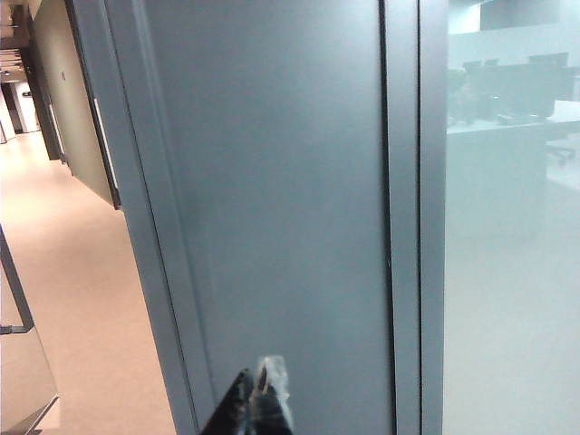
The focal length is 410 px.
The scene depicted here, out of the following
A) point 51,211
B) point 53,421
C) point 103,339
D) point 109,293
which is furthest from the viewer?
point 51,211

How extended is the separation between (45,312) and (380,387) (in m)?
2.601

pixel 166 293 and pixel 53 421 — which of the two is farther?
pixel 53 421

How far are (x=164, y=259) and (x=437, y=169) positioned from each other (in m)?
0.275

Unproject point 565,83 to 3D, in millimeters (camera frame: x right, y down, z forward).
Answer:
(263, -129, 402)

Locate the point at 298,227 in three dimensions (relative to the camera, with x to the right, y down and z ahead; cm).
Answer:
(0.3, 1.2, 41.0)

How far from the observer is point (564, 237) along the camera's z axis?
1.475 feet

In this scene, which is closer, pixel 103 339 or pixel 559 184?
pixel 559 184

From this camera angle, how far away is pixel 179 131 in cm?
38.0

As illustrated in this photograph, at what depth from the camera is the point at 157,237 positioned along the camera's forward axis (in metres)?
0.397

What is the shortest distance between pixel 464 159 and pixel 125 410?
5.650 ft

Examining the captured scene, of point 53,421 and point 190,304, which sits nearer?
point 190,304

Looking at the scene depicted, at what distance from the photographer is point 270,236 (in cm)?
41.1

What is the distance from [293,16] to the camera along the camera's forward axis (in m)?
0.357

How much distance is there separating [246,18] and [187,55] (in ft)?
0.201

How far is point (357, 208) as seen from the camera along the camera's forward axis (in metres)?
0.406

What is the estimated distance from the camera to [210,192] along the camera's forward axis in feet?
1.302

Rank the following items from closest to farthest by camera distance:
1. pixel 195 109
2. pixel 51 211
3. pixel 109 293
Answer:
pixel 195 109 < pixel 109 293 < pixel 51 211

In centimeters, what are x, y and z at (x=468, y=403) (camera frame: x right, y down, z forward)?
(20.8, 22.6, 50.0)

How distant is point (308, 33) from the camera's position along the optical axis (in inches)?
14.24

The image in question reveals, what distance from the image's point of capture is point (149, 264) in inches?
15.86

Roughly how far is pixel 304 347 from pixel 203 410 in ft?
0.450

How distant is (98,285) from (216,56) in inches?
108.30
